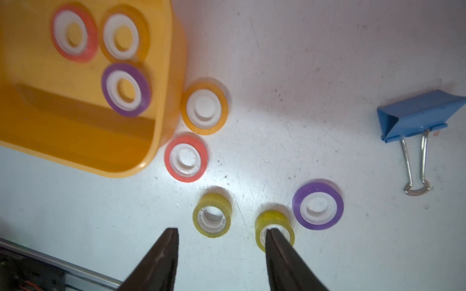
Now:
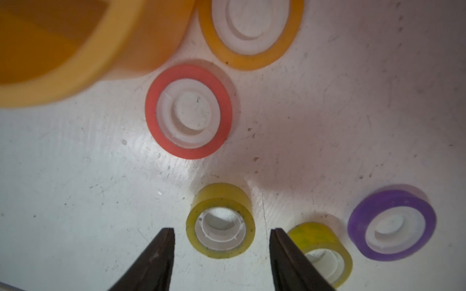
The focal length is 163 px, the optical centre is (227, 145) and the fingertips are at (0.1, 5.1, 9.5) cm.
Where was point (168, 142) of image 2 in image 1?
[177, 175]
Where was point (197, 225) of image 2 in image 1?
[199, 219]
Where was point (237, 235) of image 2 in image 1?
[222, 222]
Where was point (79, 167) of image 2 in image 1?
[135, 195]
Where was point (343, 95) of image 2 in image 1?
[263, 135]
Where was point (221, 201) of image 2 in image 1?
[208, 203]
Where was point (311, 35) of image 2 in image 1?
[237, 111]
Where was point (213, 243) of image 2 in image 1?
[210, 228]
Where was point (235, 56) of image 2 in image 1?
[202, 129]
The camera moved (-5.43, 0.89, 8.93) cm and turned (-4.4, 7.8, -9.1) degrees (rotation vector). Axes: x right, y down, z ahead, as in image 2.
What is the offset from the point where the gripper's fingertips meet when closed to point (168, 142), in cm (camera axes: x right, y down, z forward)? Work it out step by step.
In image 1: (177, 175)
Lens distortion: small
Corrected for the turn = (177, 175) rotated by (4.4, -7.8, 9.1) degrees = (149, 153)
Parallax in x = 149 - 168 = -19 px
Pixels from centre = 149 - 227 = -78 px
Depth = (focal length * move right - pixels from centre * move ahead) / parallax = (163 * (-5.43) - (-78) * 8.93) / (-19) = (-885.09 - (-696.54)) / (-19) = -188.55 / (-19) = 9.9 cm
Right of the camera = (x - centre x) * depth / focal length = (168 - 227) * 9.9 / 163 = -3.6 cm
Down from the camera = (y - centre y) * depth / focal length = (142 - 145) * 9.9 / 163 = -0.2 cm
From the fingertips = (right, down, depth) - fingertips = (-3.6, -0.2, 9.9) - (0.1, 5.1, 9.5) = (-3.7, -5.3, 0.4) cm
If I closed now, would that point be between the fingertips? no
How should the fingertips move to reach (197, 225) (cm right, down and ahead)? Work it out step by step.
In image 1: (199, 219)
Lens distortion: small
Corrected for the turn = (199, 219) rotated by (4.4, -7.8, 9.1) degrees = (166, 200)
Parallax in x = 166 - 197 = -31 px
Pixels from centre = 166 - 227 = -61 px
Depth = (focal length * move right - pixels from centre * move ahead) / parallax = (163 * (-5.43) - (-61) * 8.93) / (-31) = (-885.09 - (-544.73)) / (-31) = -340.36 / (-31) = 11.0 cm
Right of the camera ~ -2.0 cm
Down from the camera ~ 5.0 cm
From the fingertips = (right, down, depth) - fingertips = (-2.0, 5.0, 11.0) - (0.1, 5.1, 9.5) = (-2.1, -0.1, 1.5) cm
If I closed now, would that point be between the fingertips? maybe
